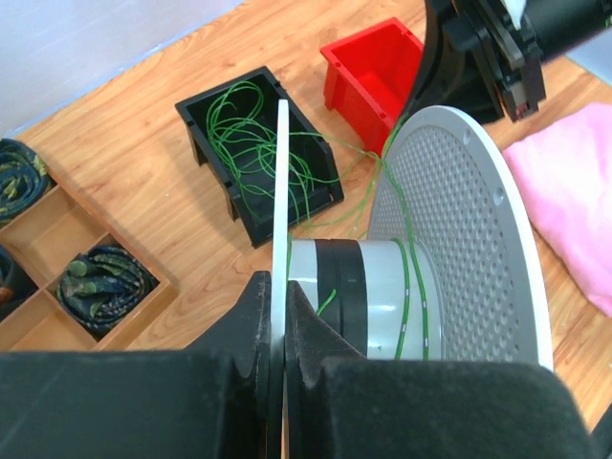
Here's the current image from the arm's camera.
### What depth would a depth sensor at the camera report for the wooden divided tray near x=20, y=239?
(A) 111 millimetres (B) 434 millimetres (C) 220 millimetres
B

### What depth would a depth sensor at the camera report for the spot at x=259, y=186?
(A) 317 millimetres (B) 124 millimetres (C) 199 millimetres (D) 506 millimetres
D

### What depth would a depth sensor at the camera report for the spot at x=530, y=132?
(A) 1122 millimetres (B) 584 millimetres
B

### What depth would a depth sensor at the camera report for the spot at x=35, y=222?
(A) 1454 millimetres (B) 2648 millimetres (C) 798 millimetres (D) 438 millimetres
D

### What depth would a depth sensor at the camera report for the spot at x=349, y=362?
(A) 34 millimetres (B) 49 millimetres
A

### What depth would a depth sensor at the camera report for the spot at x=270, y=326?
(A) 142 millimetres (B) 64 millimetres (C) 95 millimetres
C

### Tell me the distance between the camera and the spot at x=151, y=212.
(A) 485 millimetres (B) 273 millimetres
A

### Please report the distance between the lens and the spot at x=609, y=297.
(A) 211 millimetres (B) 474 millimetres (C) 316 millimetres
B

